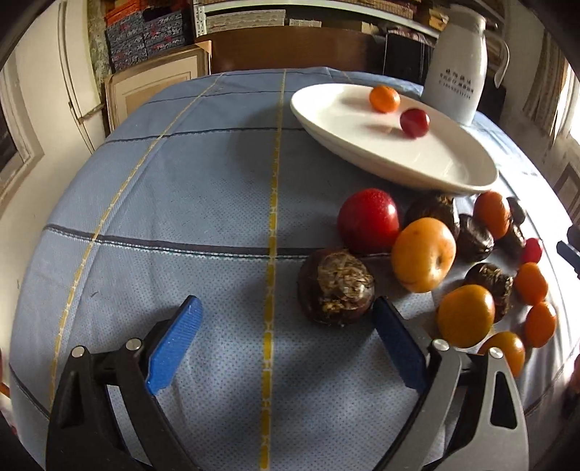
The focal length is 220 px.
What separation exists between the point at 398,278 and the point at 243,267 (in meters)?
0.09

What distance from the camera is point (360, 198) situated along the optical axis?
121 millimetres

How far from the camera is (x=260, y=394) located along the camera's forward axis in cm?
8.8

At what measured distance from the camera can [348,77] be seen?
434mm

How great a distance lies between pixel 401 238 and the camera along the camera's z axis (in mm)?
112

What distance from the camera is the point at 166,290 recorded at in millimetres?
120

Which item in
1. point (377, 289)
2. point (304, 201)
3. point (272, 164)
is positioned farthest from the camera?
point (272, 164)

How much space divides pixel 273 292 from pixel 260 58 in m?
1.16

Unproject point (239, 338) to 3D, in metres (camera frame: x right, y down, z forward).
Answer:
(-0.025, 0.052, 0.106)

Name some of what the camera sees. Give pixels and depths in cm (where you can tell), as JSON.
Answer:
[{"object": "red fruit", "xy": [370, 219], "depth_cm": 11.5}, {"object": "dark water chestnut", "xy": [337, 286]}, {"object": "white thermos jug", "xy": [457, 76]}, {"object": "white plate", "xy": [435, 163], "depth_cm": 19.6}, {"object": "red plum", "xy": [414, 122], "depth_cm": 21.1}]

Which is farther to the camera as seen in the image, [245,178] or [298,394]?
[245,178]

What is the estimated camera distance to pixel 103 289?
0.11 metres

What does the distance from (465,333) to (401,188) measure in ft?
0.45

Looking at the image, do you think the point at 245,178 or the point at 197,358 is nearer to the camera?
the point at 197,358

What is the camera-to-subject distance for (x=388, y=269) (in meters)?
0.13

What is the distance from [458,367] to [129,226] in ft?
0.72

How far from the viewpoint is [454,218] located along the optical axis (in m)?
0.12

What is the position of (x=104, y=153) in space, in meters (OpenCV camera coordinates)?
(-0.262, -0.123, 0.224)
